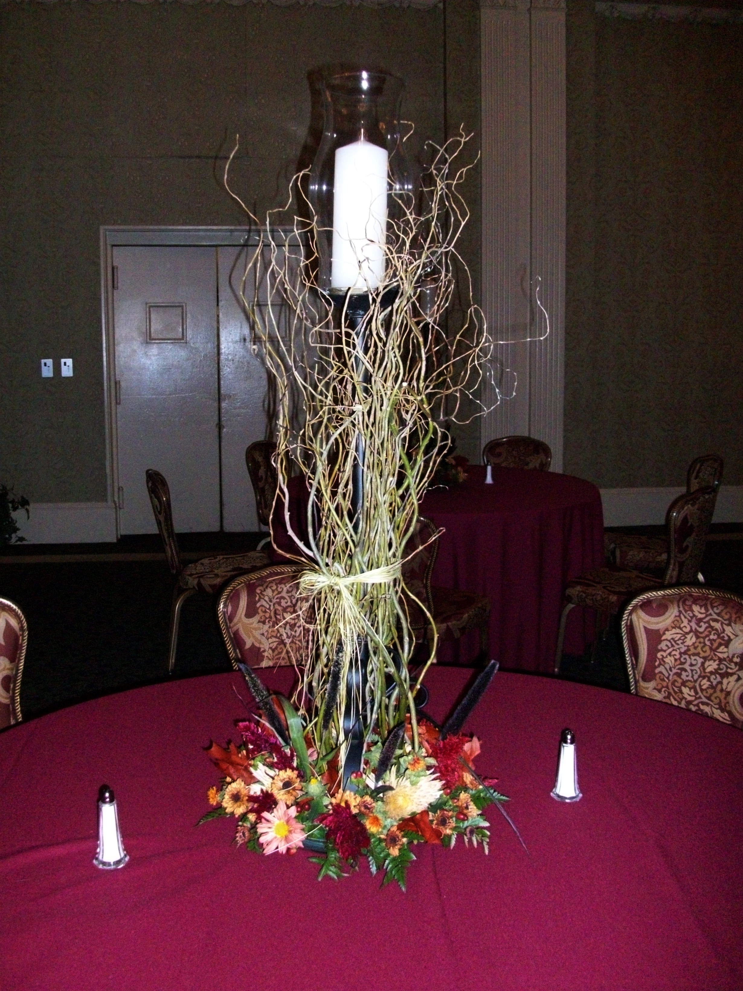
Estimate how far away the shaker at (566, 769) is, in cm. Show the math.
Opposite edges: (566, 727), (566, 802)
Actual size ≈ 11.5 cm
Apparent size = 802 − 727 = 75 px
Focal length ≈ 970 px
Distance = focal length × actual size / apparent size = 970 × 11.5 / 75 = 148.7 cm
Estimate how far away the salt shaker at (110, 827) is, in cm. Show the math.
Opposite edges: (109, 785), (103, 868)
Actual size ≈ 11.2 cm
Apparent size = √((109 − 103)² + (868 − 785)²) = 83 px
Distance = focal length × actual size / apparent size = 970 × 11.2 / 83 = 130.9 cm
